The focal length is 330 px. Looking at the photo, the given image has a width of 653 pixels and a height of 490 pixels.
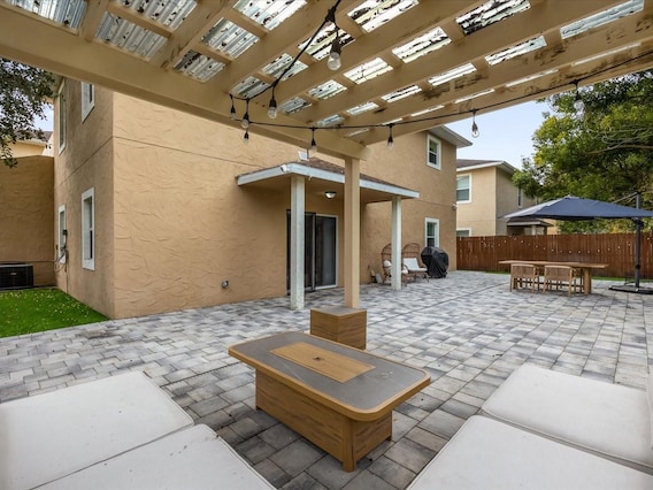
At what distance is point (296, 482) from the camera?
78.2 inches

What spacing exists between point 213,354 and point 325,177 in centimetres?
423

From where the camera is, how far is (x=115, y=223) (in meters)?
6.09

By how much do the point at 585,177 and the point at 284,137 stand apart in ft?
39.8

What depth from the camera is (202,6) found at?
257 centimetres

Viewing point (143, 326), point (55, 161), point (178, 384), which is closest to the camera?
point (178, 384)

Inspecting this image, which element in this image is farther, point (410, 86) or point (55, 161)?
point (55, 161)

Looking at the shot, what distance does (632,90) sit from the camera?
9.43 meters

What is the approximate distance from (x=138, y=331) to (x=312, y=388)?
4.28 metres

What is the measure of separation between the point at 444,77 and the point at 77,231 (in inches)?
349

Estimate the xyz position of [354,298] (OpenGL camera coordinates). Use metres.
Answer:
(0.49, -0.92, -5.72)

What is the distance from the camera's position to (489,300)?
7666 millimetres

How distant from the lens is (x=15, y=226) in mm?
10865

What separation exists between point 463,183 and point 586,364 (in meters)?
16.3

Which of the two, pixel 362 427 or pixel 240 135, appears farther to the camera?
pixel 240 135

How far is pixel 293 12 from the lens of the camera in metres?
2.71

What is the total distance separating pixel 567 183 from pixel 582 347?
421 inches

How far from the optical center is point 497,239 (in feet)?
49.4

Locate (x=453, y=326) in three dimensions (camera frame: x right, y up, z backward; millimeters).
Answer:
(2100, -1337, -5426)

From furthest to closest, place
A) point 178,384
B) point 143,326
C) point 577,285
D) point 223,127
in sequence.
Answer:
point 577,285 > point 223,127 > point 143,326 > point 178,384

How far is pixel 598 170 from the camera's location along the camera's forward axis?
11.6 meters

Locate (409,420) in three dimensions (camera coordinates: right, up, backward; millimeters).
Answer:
(665, -1394, -2628)

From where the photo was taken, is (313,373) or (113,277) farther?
(113,277)
